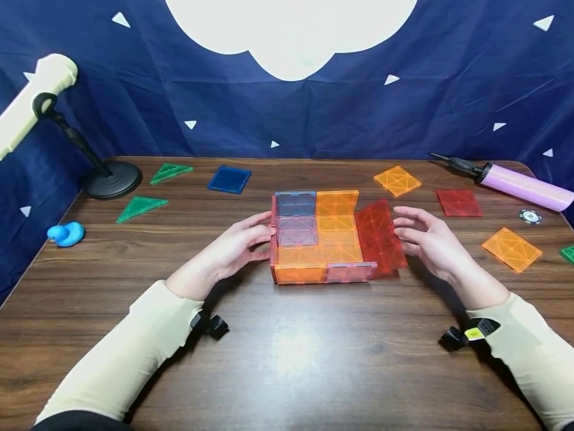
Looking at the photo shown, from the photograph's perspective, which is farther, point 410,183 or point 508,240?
point 410,183

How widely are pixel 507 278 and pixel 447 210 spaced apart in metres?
0.17

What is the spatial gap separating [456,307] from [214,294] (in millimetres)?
391

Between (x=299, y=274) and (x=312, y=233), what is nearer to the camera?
(x=299, y=274)

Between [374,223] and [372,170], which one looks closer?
[374,223]

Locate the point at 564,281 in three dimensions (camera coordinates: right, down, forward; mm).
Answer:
(483, 127, 458)

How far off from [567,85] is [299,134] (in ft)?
1.68

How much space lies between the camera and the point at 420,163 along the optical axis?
0.65 m

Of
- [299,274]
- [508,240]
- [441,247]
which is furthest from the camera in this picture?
[508,240]

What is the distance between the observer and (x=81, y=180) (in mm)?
628

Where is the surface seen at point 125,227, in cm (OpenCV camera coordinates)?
(-31.0, 2.6, 56.4)

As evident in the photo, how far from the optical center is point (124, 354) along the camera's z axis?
1.143ft

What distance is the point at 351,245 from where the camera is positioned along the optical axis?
513 millimetres

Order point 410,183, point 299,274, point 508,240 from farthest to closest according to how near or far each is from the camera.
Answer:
point 410,183 → point 508,240 → point 299,274

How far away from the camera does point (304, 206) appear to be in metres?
0.53

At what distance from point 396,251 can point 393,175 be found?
9.54 inches

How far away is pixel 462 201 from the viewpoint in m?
0.57

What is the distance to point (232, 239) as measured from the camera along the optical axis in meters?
0.40

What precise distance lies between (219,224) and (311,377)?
33.1cm

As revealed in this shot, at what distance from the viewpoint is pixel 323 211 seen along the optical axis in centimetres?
55.1

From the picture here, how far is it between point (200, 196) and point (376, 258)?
382mm

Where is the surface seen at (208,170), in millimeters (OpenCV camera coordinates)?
(-179, -114, 656)

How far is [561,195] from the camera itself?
517mm
